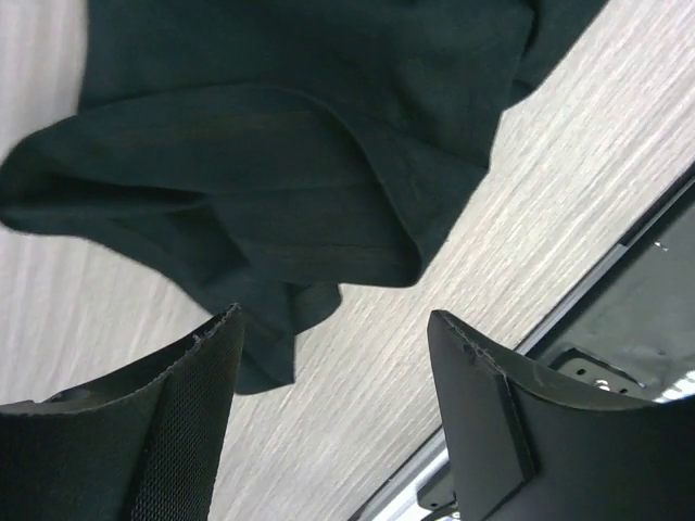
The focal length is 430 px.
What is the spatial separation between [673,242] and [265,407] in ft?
0.958

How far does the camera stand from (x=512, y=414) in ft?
0.262

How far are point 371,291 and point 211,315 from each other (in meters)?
0.099

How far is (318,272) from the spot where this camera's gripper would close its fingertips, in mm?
65

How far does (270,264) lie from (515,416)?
152mm

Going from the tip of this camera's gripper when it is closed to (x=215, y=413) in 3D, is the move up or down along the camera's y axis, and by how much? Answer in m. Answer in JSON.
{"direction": "down", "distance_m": 0.023}

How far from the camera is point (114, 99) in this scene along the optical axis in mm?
184

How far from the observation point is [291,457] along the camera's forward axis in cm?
35.3

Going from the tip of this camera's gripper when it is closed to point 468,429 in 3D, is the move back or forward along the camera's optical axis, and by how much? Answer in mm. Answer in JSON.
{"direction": "back", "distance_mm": 43}

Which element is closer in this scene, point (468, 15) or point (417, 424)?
point (468, 15)

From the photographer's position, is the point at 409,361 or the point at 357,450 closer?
the point at 409,361

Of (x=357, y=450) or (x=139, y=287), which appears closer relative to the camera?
(x=139, y=287)

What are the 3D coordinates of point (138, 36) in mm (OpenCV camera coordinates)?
(-83, -89, 166)

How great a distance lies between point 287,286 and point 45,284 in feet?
0.535

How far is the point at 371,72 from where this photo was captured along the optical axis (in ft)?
0.548

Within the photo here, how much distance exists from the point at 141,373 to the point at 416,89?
0.143m

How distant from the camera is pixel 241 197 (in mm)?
197

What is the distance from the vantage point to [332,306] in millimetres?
235

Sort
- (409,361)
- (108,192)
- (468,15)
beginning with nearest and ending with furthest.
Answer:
1. (468,15)
2. (108,192)
3. (409,361)

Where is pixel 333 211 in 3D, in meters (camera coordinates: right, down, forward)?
(-0.007, -0.024, 0.198)

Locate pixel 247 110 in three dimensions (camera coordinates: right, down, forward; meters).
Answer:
(-0.042, -0.064, 0.177)

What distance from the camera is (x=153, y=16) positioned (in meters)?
0.160

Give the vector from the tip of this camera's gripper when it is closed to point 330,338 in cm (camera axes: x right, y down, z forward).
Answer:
(-0.9, 3.2, 13.8)

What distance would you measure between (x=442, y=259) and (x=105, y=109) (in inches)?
7.46

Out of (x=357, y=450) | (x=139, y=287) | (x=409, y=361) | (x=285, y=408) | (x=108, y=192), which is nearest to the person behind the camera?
(x=108, y=192)

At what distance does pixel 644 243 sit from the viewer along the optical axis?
252 millimetres

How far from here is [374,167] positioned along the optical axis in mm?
162
